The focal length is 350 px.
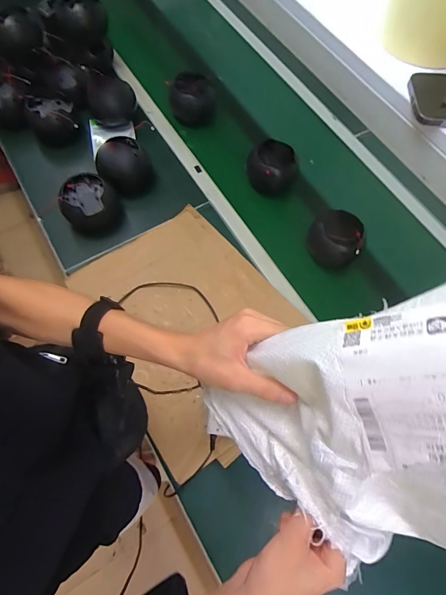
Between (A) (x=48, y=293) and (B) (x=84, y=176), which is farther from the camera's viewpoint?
(B) (x=84, y=176)

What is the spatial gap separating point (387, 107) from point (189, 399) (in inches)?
23.04

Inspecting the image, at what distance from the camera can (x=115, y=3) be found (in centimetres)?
136.4

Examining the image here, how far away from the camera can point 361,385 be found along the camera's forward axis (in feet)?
0.776

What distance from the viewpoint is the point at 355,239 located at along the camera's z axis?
2.519 ft

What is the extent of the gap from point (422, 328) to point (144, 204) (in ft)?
2.660

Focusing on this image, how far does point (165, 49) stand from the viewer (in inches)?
50.80

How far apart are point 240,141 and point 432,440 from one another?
991 mm

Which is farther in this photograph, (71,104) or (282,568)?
(71,104)

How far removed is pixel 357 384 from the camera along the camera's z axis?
0.782 feet

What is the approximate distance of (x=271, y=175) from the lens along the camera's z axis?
86.6 cm

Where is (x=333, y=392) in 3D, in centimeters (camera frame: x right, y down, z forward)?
(7.9, 6.8, 25.2)

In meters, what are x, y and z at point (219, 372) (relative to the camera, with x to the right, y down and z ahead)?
(-0.004, 0.072, 0.334)

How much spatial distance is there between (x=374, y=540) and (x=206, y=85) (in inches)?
42.18

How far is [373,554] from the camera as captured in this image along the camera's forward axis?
32.1 cm

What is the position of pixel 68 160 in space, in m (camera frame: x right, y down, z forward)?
(-0.433, -0.383, 0.985)

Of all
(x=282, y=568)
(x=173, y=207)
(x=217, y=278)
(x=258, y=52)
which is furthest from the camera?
(x=258, y=52)

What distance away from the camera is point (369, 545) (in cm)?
32.3

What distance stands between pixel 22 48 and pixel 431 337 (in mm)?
1243

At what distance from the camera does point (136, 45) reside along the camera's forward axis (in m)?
1.402

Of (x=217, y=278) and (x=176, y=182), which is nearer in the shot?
(x=217, y=278)

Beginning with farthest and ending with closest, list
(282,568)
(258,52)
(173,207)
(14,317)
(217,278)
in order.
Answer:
1. (258,52)
2. (173,207)
3. (217,278)
4. (14,317)
5. (282,568)

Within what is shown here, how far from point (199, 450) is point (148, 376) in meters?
0.176
